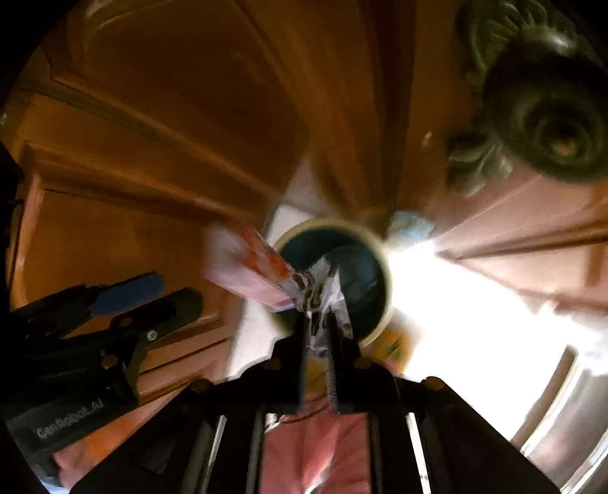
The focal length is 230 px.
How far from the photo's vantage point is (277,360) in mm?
82

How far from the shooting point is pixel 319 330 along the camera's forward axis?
11.2 centimetres

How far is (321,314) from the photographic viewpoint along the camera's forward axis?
0.12 meters

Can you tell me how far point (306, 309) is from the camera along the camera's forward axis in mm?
117

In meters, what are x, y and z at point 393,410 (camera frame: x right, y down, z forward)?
(0.023, 0.043, 0.053)

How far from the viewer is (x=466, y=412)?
48mm

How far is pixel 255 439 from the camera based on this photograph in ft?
0.15

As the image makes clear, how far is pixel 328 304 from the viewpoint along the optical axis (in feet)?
0.38

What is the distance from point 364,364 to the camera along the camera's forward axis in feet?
0.26

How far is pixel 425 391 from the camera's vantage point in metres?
0.06
